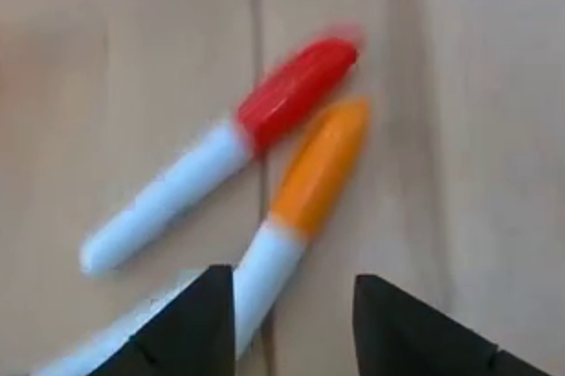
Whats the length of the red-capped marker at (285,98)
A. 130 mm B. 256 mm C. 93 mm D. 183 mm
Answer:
C.
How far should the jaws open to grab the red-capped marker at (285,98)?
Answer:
12 mm
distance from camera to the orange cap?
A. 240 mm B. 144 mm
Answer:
B.
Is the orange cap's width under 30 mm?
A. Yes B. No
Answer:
A.
